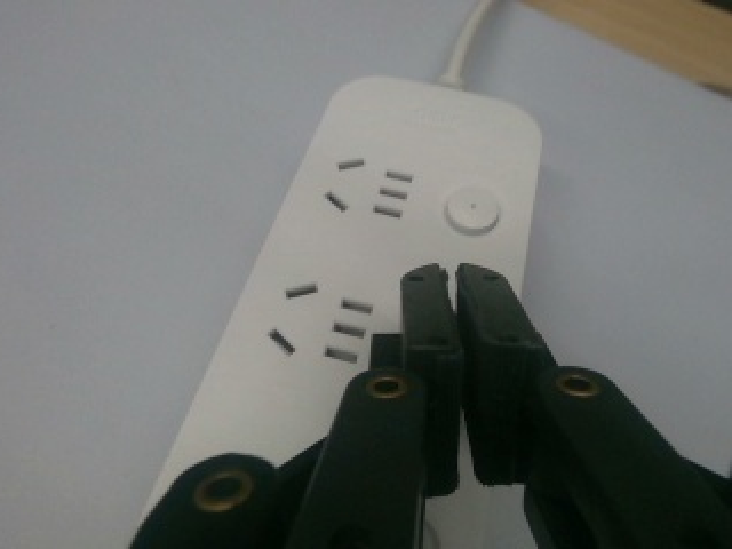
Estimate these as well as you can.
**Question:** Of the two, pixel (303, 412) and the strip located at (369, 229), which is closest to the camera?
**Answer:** Pixel (303, 412).

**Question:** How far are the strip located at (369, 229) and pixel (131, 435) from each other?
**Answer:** 8.5 cm.

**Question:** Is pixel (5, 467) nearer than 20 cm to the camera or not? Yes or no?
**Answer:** Yes.

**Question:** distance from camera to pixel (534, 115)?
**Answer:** 19.5 cm.

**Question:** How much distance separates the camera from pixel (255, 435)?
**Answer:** 10.6 cm.

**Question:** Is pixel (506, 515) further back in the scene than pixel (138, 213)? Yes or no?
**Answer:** No.

